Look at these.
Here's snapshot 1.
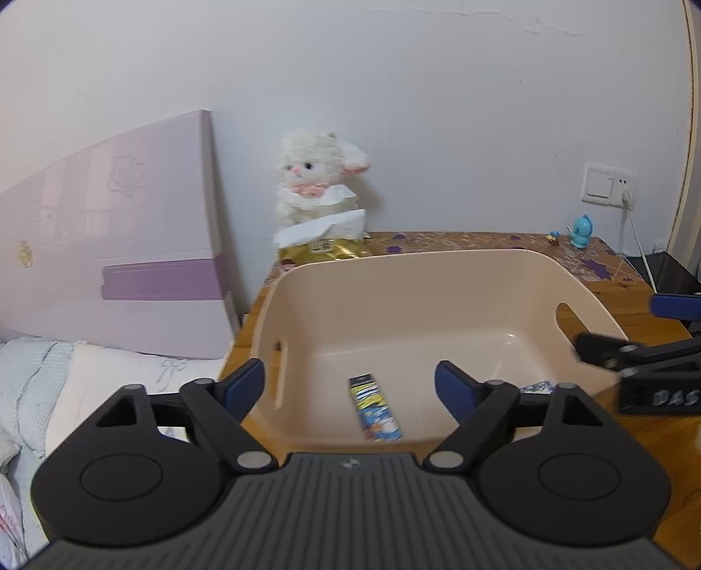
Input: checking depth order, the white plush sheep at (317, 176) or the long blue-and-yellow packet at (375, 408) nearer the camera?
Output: The long blue-and-yellow packet is closer.
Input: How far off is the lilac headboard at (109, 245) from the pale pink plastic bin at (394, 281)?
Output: It's about 673 millimetres.
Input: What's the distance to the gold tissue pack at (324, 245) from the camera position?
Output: That's 471 millimetres.
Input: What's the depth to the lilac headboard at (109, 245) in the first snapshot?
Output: Close to 607 millimetres.
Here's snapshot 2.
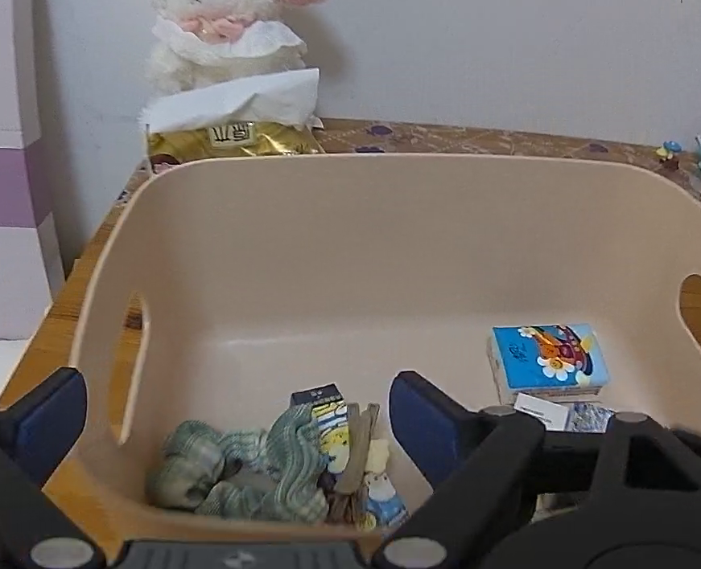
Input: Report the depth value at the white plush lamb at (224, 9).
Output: Around 452 millimetres.
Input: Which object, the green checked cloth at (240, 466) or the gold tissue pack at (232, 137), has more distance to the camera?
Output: The gold tissue pack is further away.
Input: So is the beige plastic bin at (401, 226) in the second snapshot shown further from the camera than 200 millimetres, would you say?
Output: yes
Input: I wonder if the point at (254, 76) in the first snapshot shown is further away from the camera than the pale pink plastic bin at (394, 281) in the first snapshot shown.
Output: yes
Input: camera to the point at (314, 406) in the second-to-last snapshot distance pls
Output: Depth: 310 millimetres.
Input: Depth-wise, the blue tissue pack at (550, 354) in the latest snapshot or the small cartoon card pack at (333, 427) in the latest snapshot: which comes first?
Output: Going with the small cartoon card pack.
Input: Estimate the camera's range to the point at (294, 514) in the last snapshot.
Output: 232 millimetres from the camera.
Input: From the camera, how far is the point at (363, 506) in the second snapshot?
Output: About 247 millimetres from the camera.
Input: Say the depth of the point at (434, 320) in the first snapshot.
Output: 368 millimetres from the camera.
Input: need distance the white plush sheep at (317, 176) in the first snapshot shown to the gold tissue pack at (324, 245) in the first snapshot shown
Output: Roughly 123 millimetres in a straight line.
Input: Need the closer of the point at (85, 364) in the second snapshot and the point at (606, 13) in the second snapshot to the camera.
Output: Closer: the point at (85, 364) in the second snapshot
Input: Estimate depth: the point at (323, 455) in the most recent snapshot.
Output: It's 259 millimetres away.
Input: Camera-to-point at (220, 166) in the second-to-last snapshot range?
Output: Its depth is about 601 millimetres.
